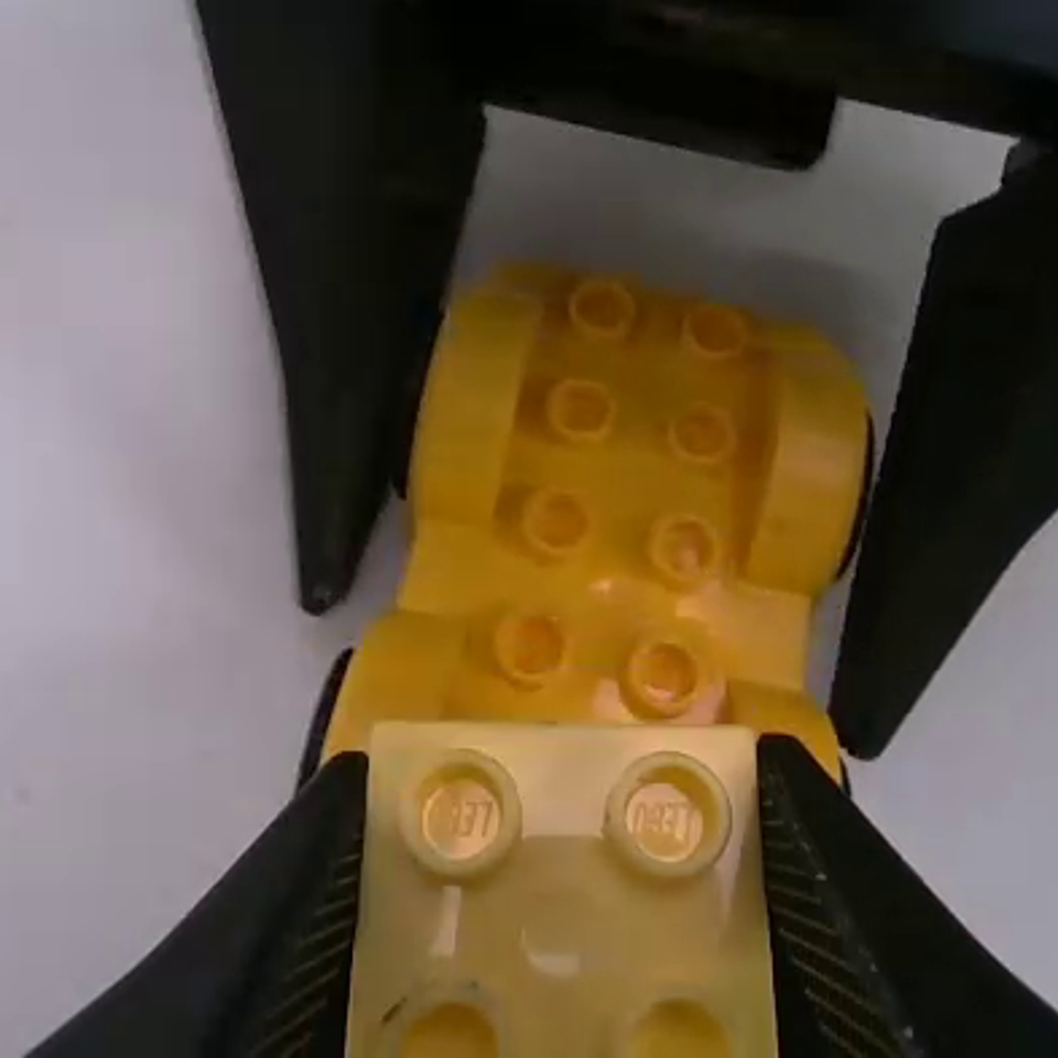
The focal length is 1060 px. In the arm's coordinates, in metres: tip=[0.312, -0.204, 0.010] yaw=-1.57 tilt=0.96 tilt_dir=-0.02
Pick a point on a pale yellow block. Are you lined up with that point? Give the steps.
Pale yellow block: pixel (563, 913)
Going straight down, the gripper lands at: (564, 803)
Error right in the picture ≈ -0.001 m
Error up in the picture ≈ -0.010 m
Picture right, in the arm's axes = (cos(yaw), sin(yaw)) = (cos(-1.57), sin(-1.57)) = (0.001, -1.000)
Picture up, in the arm's axes = (-sin(yaw), cos(yaw)) = (1.000, 0.001)
Move = error right × picture right + error up × picture up = -0.001 × (0.001, -1.000) + (-0.010) × (1.000, 0.001) = (-0.010, 0.001) m
Goal = tip + move = (0.312, -0.204) + (-0.010, 0.001) = (0.302, -0.203) m
Distance to move = √((-0.010)² + 0.001²) = 0.010 m
Lined up (within 0.02 m)? 0.010 < 0.02, so yes
